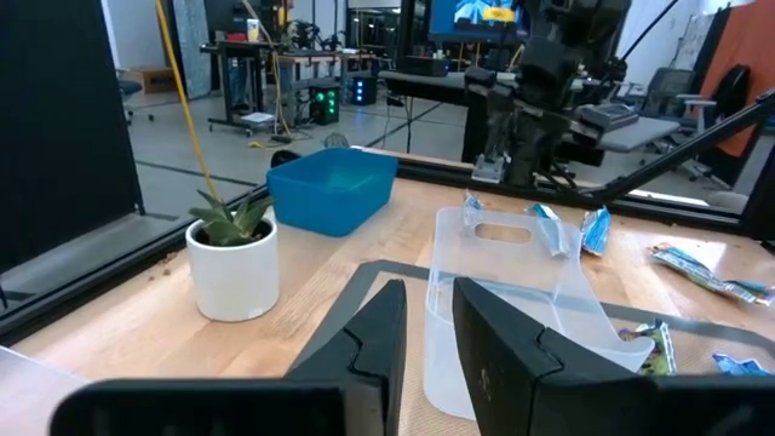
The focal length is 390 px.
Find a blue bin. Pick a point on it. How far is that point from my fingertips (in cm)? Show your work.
Where the fingertips would meet: at (427, 290), depth ≈ 11.0 cm
Blue bin: at (305, 188), depth ≈ 50.7 cm
Ahead = object depth − fingertip depth = 50.7 − 11.0 = 39.7 cm
Right of the fingertips ≈ -12.0 cm
Down from the fingertips ≈ -6.3 cm
Total distance = √(ahead² + right² + down²) = √(39.7² + (-12.0)² + (-6.3)²) = 41.9 cm
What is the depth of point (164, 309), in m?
0.356
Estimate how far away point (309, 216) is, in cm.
52.1
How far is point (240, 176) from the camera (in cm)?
258.4
